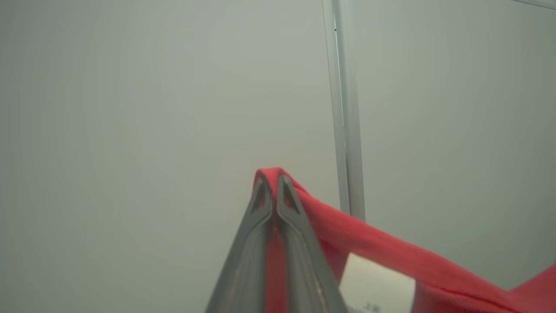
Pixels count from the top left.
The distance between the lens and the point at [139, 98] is 40 centimeters.
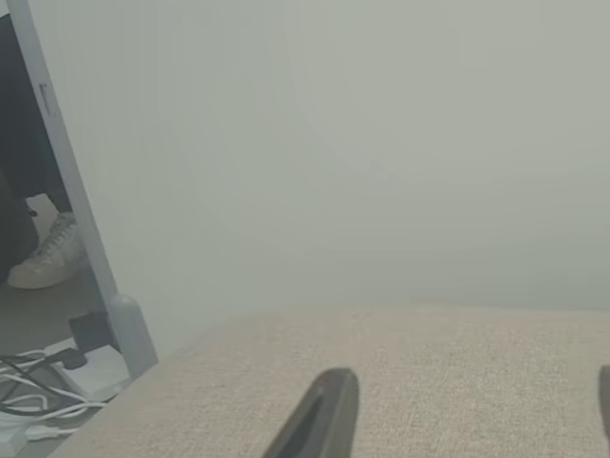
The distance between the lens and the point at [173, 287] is 89 centimeters.
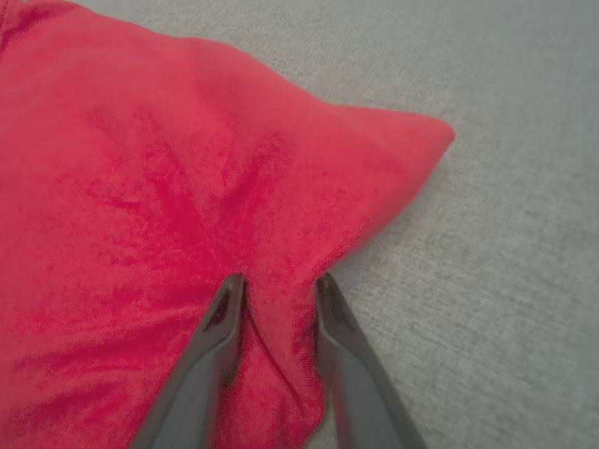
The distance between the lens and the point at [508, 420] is 8 centimeters.
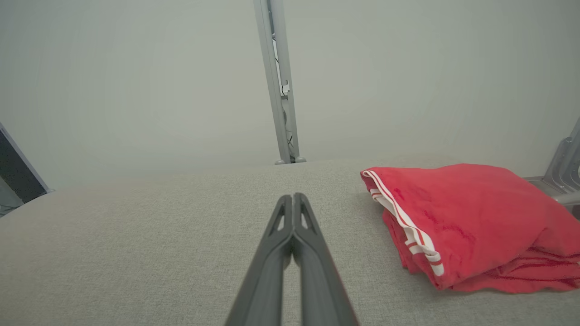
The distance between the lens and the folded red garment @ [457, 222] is 22 centimeters.
